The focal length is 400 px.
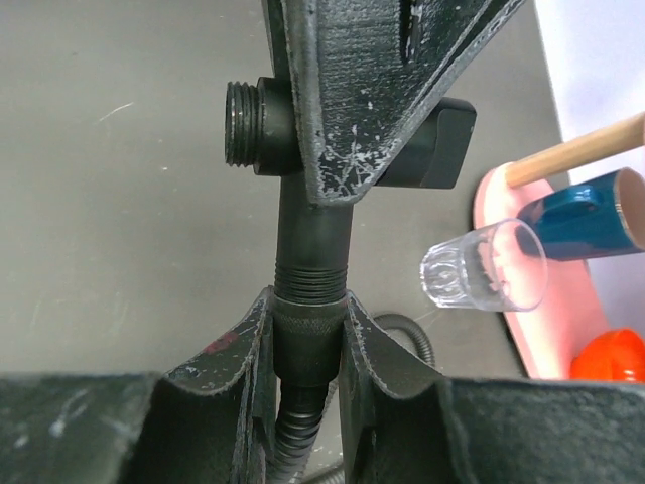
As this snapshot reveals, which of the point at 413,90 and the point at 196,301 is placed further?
the point at 196,301

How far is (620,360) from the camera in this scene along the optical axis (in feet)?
1.444

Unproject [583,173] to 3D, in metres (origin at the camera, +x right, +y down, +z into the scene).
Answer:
(0.409, -0.112, 0.613)

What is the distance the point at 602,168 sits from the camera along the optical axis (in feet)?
1.957

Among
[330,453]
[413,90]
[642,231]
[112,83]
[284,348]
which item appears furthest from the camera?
[642,231]

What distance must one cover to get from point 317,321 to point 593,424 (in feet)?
0.263

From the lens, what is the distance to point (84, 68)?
0.888 feet

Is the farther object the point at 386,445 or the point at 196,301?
the point at 196,301

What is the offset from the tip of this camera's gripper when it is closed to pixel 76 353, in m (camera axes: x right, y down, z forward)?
(-0.146, 0.045, 0.088)

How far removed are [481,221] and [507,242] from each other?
0.061m

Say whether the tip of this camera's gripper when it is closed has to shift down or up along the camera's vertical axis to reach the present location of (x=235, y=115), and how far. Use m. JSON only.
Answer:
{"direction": "up", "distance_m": 0.050}

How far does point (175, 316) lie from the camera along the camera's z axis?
0.889 ft

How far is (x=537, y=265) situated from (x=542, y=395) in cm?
38.3

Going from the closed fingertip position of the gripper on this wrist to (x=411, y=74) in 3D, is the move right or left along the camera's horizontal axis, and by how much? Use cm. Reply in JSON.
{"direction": "right", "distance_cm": 2.2}

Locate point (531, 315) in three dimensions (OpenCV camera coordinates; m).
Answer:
(0.236, 0.079, 0.442)

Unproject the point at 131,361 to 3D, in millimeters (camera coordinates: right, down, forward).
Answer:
(-122, 74, 251)

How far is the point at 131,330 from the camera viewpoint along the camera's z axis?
25.5 cm

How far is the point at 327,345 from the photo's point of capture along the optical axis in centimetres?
11.2

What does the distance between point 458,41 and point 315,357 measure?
0.085m

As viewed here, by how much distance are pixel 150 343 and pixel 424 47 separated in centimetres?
24.8

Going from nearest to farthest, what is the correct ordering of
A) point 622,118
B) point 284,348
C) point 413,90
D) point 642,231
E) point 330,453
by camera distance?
point 413,90, point 284,348, point 330,453, point 642,231, point 622,118

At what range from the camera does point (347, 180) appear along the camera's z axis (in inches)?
3.54

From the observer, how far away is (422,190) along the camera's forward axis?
42.8 centimetres

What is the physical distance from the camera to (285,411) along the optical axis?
0.120m

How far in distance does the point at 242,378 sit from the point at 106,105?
0.891 ft

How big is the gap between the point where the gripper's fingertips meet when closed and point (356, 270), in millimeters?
214

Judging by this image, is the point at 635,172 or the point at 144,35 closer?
the point at 144,35
